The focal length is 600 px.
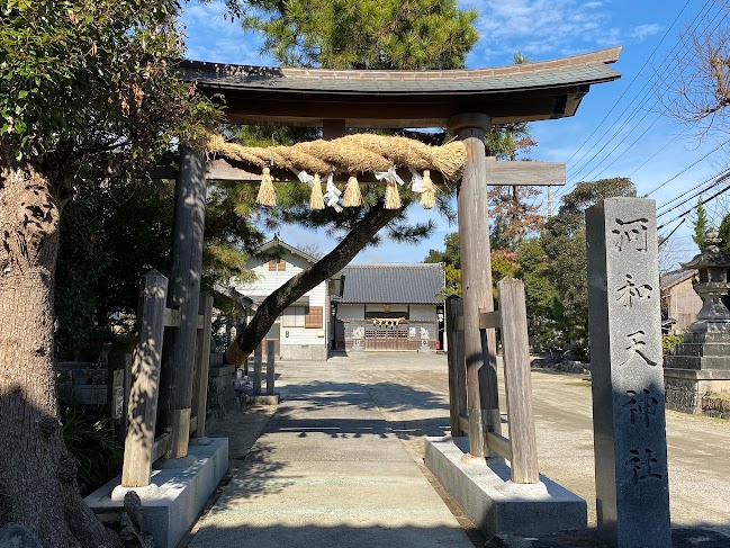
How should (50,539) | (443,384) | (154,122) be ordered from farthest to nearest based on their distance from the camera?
1. (443,384)
2. (154,122)
3. (50,539)

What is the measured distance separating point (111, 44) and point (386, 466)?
5.08m

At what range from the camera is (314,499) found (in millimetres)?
5343

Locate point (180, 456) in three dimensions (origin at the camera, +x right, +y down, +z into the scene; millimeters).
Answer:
(-1618, 1599, 5229)

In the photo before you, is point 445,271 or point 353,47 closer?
point 353,47

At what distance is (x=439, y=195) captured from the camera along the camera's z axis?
9.07 meters

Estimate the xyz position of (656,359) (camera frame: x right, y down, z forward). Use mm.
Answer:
(1591, 468, 3294)

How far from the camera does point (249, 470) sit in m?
6.50

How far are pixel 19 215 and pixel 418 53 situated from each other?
6626 mm

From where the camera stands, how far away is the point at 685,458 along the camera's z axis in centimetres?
764

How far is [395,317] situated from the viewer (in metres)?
39.8

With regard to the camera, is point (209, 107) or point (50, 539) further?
point (209, 107)

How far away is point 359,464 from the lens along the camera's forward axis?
269 inches

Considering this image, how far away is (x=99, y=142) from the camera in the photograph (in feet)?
14.0

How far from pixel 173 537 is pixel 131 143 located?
2748 millimetres

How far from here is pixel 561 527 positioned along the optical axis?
13.2 ft

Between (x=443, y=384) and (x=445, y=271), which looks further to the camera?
(x=445, y=271)

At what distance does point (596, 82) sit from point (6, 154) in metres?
4.74

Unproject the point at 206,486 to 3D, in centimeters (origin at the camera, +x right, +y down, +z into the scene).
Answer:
(-139, 186, 522)

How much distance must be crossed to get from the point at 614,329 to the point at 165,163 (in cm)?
420

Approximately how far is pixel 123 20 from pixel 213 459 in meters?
3.79

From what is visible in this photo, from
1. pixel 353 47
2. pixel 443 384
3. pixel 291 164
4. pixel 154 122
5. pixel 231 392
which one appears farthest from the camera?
pixel 443 384

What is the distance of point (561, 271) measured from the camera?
76.8 feet
